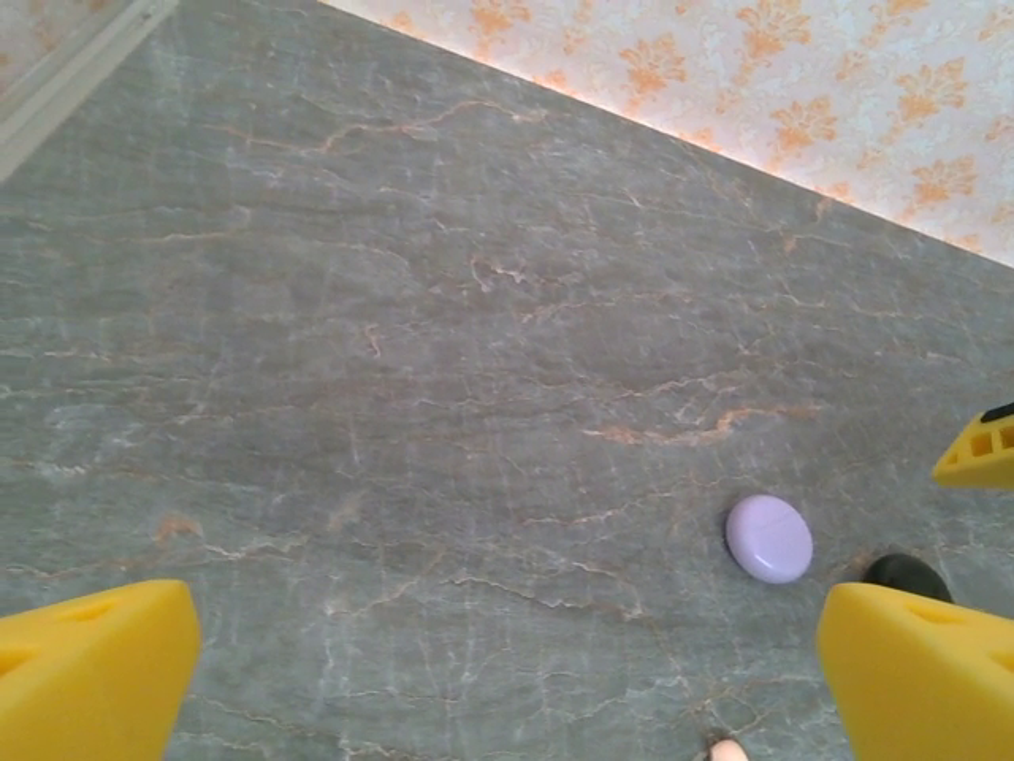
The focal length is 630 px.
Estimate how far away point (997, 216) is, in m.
0.572
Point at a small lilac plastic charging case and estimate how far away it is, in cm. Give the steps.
Location: (769, 538)
Edges: (736, 506), (803, 573)
Apparent span = √((803 - 736)² + (573 - 506)²) = 95 px
Physical span ≈ 4.9 cm
Depth = focal length × physical span / apparent span = 630 × 4.9 / 95 = 32.5 cm
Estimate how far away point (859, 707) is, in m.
0.085
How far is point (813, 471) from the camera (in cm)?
39.7
